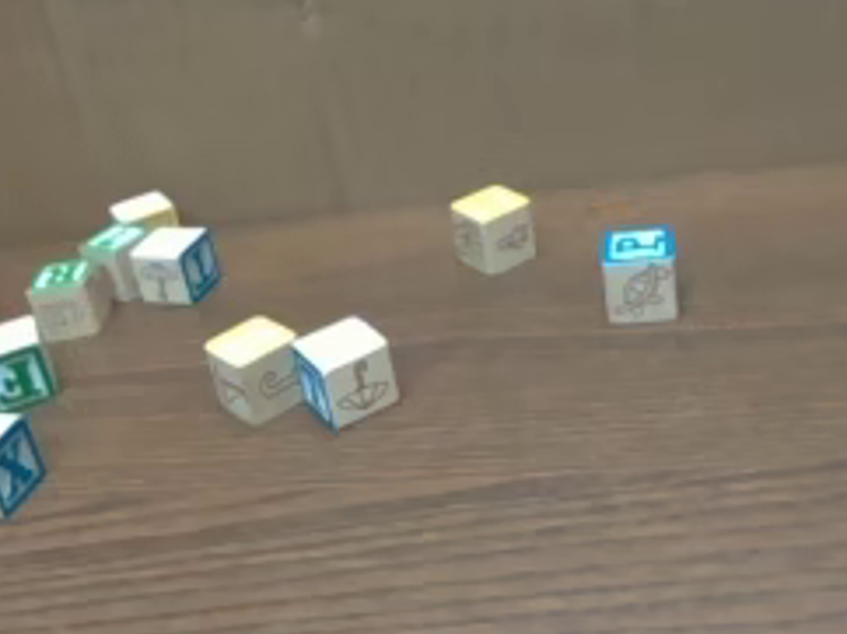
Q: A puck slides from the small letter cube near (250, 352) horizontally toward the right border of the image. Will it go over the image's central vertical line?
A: yes
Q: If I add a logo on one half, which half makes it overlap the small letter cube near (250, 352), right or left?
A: left
